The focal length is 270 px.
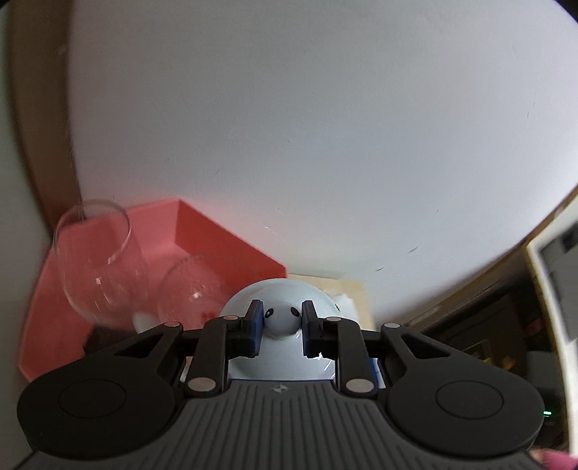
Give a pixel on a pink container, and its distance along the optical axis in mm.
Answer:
(202, 231), 265 mm

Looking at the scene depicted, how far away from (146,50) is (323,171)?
19.5cm

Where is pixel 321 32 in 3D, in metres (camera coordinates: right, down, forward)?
(0.026, -0.158, 0.155)

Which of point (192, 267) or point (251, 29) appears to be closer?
point (251, 29)

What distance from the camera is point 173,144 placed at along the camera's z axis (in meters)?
0.21

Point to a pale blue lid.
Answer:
[282, 300]

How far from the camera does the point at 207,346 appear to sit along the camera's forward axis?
0.08 meters

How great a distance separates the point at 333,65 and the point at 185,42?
115 millimetres

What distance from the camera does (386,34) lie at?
15.4 cm

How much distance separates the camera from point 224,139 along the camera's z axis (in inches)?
8.51

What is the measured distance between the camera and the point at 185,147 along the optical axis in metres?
0.22

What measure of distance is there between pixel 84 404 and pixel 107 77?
0.23 meters

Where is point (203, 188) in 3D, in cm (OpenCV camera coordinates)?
(-8.1, -5.4, 25.3)

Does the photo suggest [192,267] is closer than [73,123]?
No

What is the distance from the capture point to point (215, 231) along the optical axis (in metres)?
0.26

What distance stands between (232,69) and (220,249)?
17.0 cm

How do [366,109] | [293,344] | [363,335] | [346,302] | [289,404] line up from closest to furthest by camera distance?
[289,404] → [363,335] → [293,344] → [366,109] → [346,302]

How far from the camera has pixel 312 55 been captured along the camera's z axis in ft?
0.56

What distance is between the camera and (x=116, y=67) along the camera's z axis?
146 mm
